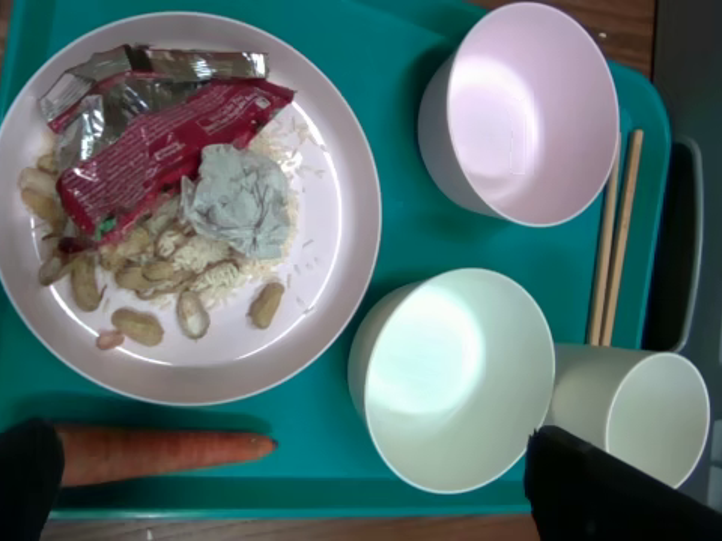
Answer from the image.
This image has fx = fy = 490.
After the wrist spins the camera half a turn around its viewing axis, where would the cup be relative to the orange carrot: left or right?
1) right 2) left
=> 2
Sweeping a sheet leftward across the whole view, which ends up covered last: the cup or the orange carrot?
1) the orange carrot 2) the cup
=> 1
